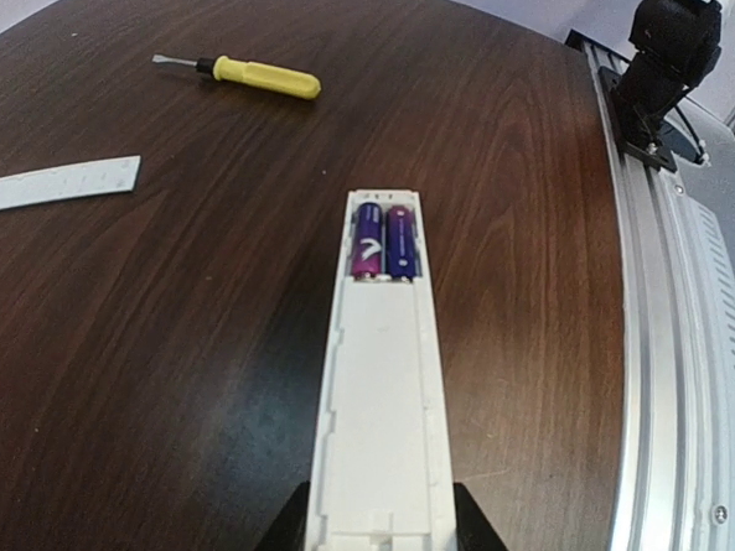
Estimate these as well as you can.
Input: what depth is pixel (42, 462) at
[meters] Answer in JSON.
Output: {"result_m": 0.123}
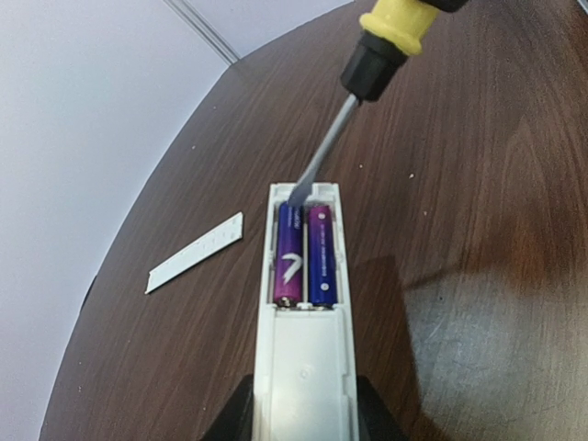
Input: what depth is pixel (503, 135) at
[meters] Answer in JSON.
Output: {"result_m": 0.151}
